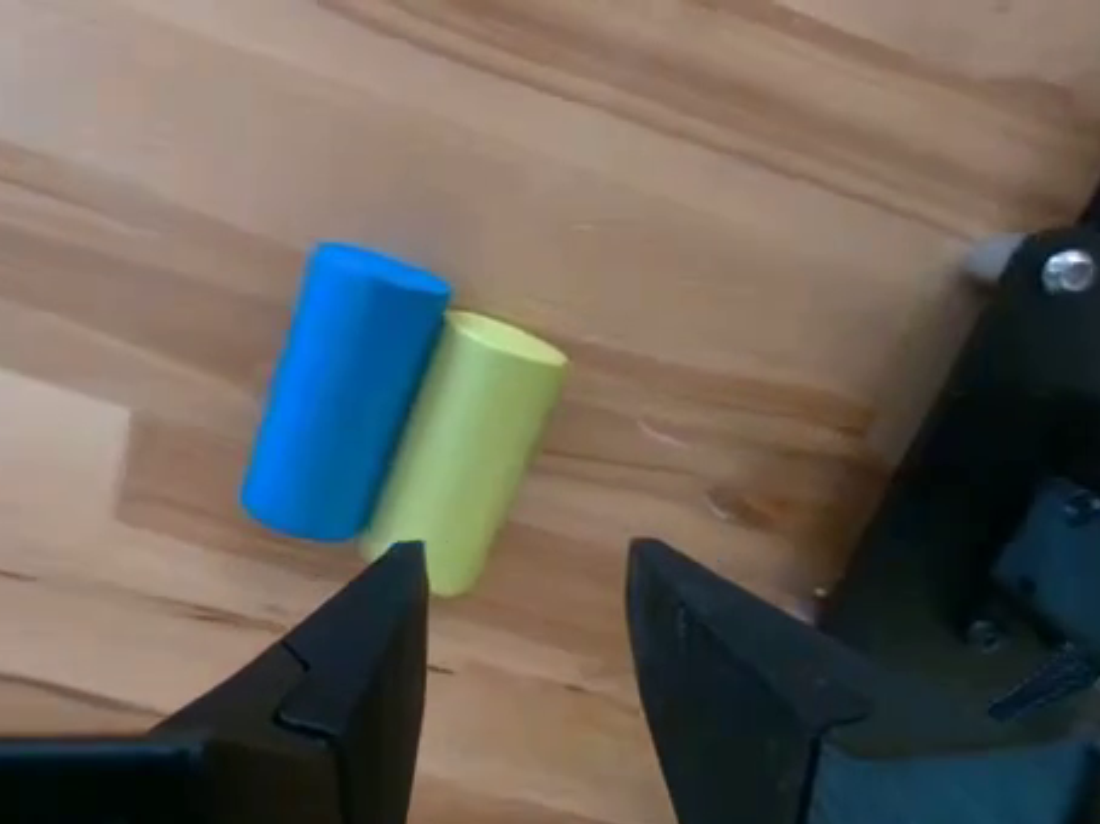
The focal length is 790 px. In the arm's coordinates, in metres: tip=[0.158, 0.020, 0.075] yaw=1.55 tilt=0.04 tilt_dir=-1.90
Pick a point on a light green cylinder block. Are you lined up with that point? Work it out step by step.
Light green cylinder block: at (466, 449)
Going straight down, the gripper lands at: (520, 425)
Gap right in the image ≈ -0.011 m
Gap up in the image ≈ -0.005 m
Image right, in the arm's axes = (cos(yaw), sin(yaw)) = (cos(1.55), sin(1.55)) = (0.021, 1.000)
Image up, in the arm's axes = (-sin(yaw), cos(yaw)) = (-1.000, 0.021)
Move = gap right × image right + gap up × image up = -0.011 × (0.021, 1.000) + (-0.005) × (-1.000, 0.021) = (0.005, -0.011) m
Target = tip + move = (0.158, 0.020) + (0.005, -0.011) = (0.163, 0.009) m
Distance to move = √(0.005² + (-0.011)²) = 0.012 m
Lined up (within 0.02 m)? 0.012 < 0.02, so yes
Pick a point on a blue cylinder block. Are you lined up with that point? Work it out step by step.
Blue cylinder block: at (345, 386)
Going straight down, the gripper lands at: (520, 425)
Gap right in the image ≈ -0.036 m
Gap up in the image ≈ 0.009 m
Image right, in the arm's axes = (cos(yaw), sin(yaw)) = (cos(1.55), sin(1.55)) = (0.021, 1.000)
Image up, in the arm's axes = (-sin(yaw), cos(yaw)) = (-1.000, 0.021)
Move = gap right × image right + gap up × image up = -0.036 × (0.021, 1.000) + 0.009 × (-1.000, 0.021) = (-0.010, -0.036) m
Target = tip + move = (0.158, 0.020) + (-0.010, -0.036) = (0.148, -0.016) m
Distance to move = √((-0.010)² + (-0.036)²) = 0.037 m
Lined up (within 0.02 m)? 0.037 ≥ 0.02, so no
